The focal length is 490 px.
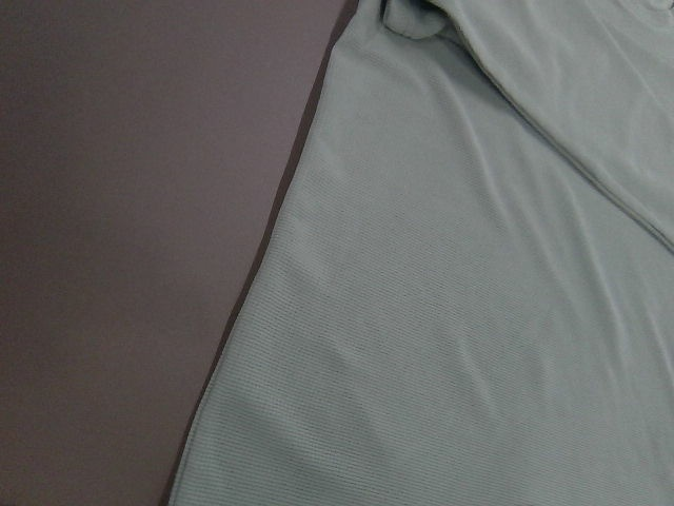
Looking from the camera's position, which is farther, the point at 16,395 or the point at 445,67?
the point at 445,67

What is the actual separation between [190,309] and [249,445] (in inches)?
2.99

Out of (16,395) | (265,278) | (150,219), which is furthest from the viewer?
(265,278)

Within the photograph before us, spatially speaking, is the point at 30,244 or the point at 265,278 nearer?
the point at 30,244

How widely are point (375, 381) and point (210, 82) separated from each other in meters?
0.193

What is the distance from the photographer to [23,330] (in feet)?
0.699

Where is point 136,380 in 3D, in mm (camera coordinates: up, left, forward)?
(-59, 95, 231)

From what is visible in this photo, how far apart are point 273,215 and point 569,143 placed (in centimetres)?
26.4

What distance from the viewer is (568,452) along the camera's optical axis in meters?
0.359

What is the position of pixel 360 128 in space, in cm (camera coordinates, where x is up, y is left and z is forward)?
(8.1, -1.5, 30.9)

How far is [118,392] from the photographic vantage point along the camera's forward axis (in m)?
0.227

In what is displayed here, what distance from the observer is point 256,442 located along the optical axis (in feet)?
0.829

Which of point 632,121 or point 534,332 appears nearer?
point 534,332

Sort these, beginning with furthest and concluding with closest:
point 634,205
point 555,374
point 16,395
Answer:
point 634,205
point 555,374
point 16,395

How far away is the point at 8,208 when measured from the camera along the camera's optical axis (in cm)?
21.6

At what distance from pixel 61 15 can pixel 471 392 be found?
0.315 metres

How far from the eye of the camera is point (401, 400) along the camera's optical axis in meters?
0.297

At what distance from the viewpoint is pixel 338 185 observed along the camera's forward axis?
29.6 centimetres

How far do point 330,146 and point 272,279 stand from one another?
9.0 cm

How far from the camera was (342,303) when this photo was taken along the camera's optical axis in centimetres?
28.7

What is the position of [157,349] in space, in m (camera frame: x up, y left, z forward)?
(-0.045, 0.087, 0.237)

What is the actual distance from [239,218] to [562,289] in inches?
10.20

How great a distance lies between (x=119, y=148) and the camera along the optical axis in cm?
24.1
